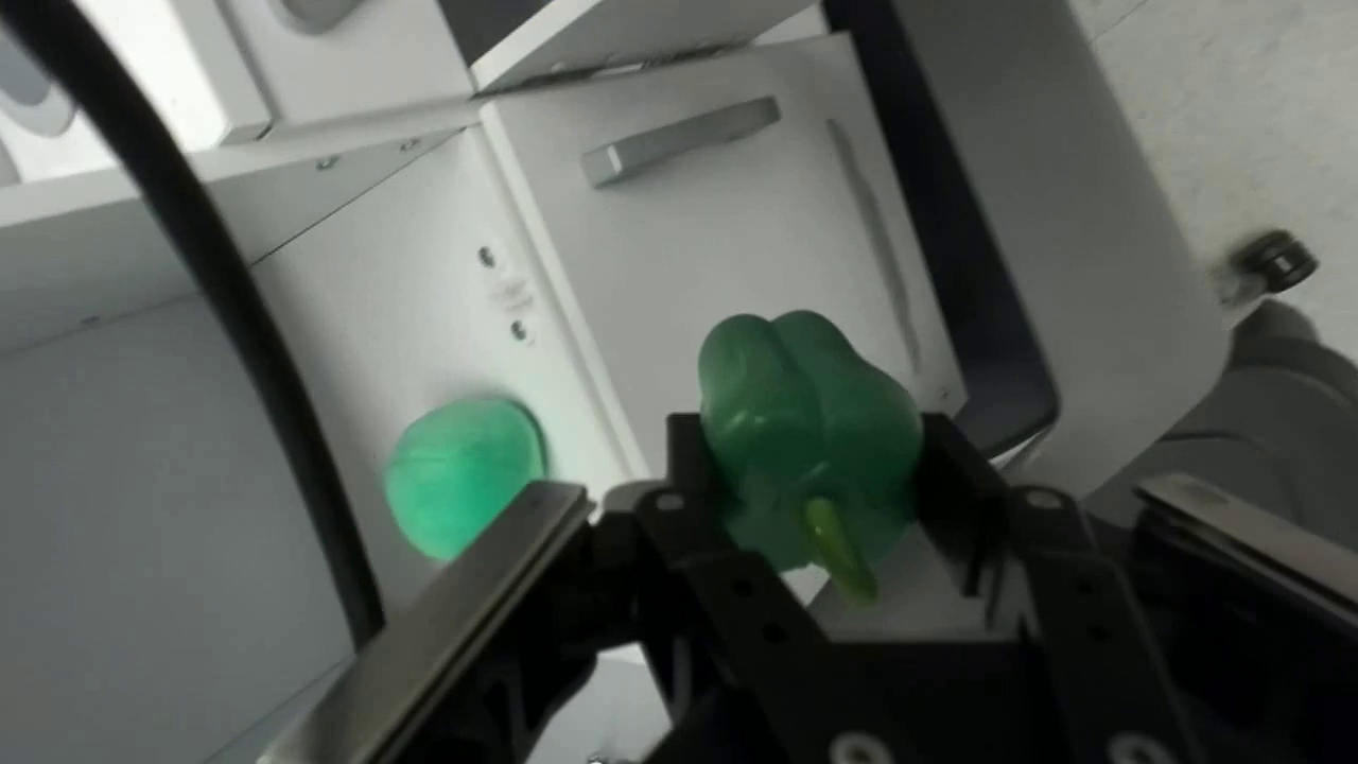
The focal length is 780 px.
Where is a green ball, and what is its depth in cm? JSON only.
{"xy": [464, 463], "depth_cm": 29.7}
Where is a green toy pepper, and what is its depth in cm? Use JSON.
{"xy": [813, 428], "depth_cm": 14.8}
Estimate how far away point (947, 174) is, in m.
0.499
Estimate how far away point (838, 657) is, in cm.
8.2
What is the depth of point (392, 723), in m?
0.080
